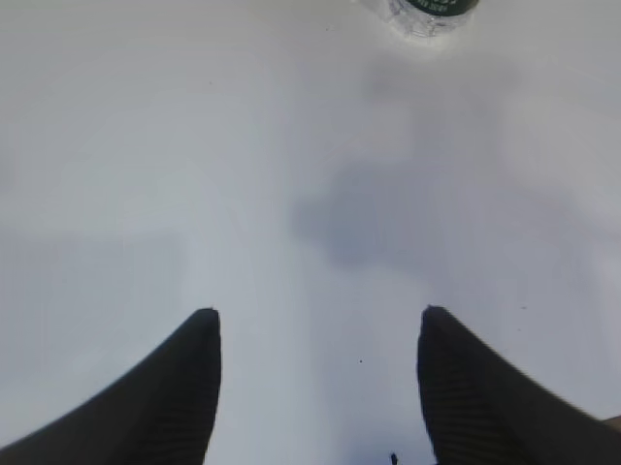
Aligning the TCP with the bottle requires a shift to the right.
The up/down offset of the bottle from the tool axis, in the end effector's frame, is three inches up.
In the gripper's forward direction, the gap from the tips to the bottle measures nine inches.
